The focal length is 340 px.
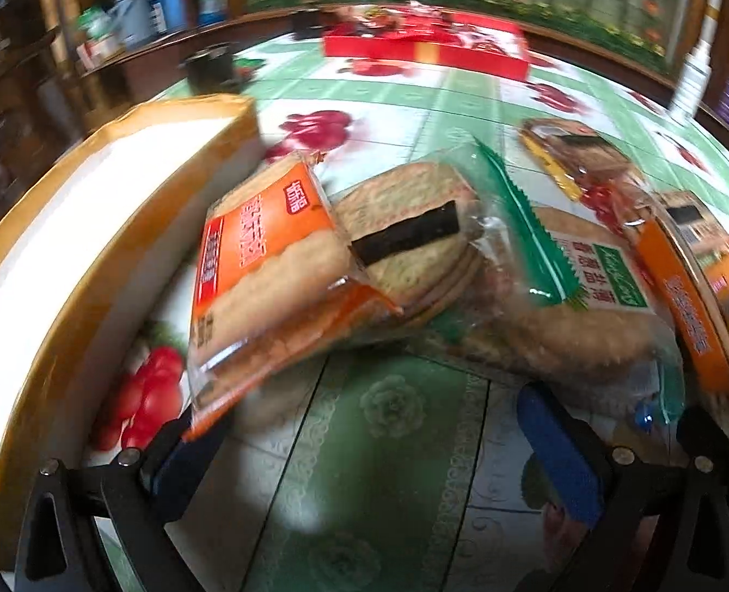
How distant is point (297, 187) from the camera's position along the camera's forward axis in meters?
0.118

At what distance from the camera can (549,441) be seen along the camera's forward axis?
8.1 centimetres

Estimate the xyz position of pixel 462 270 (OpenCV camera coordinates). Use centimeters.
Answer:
(2.6, -0.7, 8.8)

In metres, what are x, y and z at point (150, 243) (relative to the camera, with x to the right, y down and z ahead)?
(-0.094, -0.022, 0.124)

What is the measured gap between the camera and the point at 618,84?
36.9cm

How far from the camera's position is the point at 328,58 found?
348 millimetres

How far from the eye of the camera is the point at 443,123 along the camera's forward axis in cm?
22.8

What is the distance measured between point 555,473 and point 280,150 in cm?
23.3

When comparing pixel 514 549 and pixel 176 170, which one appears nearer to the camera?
pixel 514 549

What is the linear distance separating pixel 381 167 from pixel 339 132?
0.188 ft

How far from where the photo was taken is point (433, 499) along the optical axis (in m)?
0.093

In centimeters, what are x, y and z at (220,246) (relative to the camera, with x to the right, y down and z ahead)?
(-5.3, -1.8, 11.5)

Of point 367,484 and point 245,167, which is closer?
point 367,484

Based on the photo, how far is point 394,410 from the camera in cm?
11.2

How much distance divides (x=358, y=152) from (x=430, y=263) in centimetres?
14.5

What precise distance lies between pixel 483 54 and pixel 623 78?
1.049 metres

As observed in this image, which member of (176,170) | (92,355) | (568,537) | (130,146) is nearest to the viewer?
(568,537)

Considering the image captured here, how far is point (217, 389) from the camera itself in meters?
0.080

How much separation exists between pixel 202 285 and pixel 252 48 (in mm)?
500

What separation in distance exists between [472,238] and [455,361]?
51 millimetres

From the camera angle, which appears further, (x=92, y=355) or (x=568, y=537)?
(x=92, y=355)

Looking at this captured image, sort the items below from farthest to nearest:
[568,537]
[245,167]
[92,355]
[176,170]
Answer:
[245,167]
[176,170]
[92,355]
[568,537]

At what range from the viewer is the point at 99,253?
97 mm
